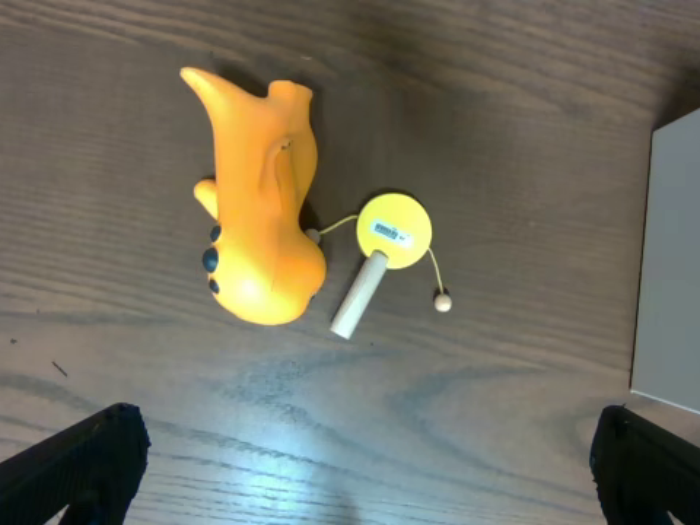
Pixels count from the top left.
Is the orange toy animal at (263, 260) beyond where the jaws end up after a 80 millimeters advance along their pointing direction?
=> Yes
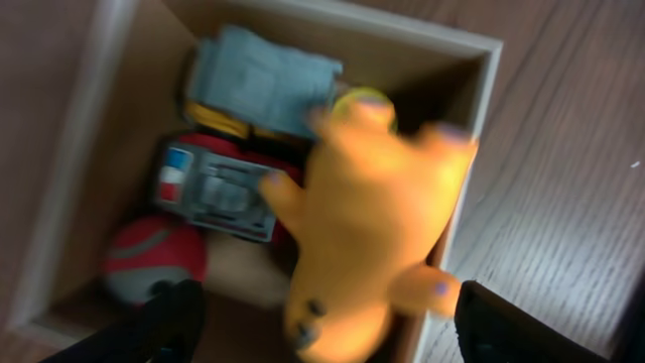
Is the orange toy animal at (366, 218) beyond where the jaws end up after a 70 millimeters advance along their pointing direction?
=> No
